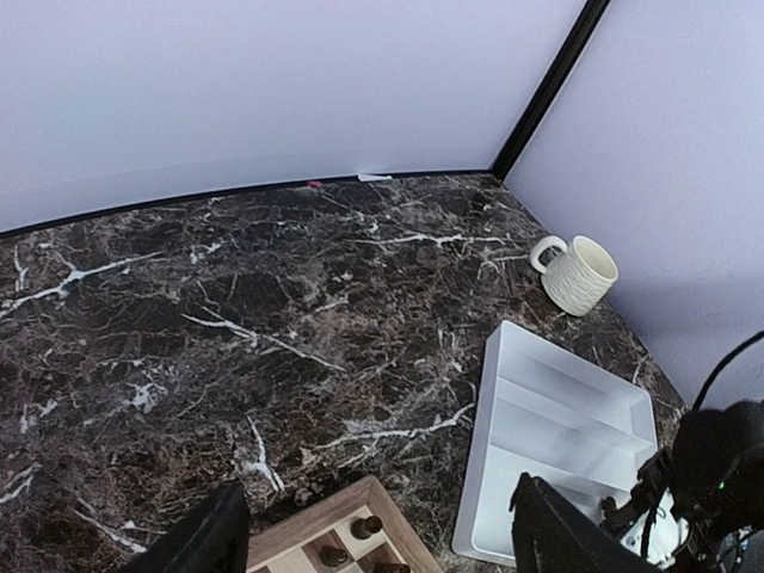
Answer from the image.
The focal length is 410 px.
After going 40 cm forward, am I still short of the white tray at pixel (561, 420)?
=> No.
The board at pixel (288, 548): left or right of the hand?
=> Left.
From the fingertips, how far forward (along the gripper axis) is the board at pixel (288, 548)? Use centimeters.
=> 9.1 cm.
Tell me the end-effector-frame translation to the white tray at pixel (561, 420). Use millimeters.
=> Right: 219 mm, down: 230 mm and forward: 268 mm.
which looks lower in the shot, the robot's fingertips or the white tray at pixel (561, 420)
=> The robot's fingertips.
